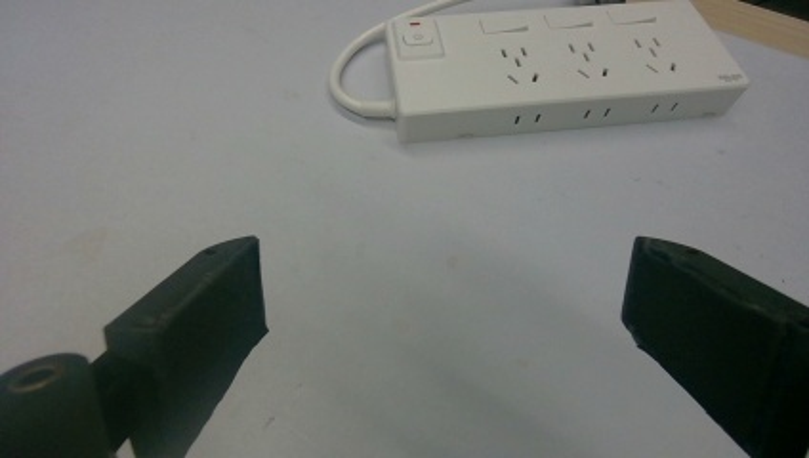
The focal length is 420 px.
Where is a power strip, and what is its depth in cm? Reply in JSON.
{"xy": [516, 71], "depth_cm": 24.8}
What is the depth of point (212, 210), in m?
0.23
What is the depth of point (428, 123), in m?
0.24
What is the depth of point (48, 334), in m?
0.19
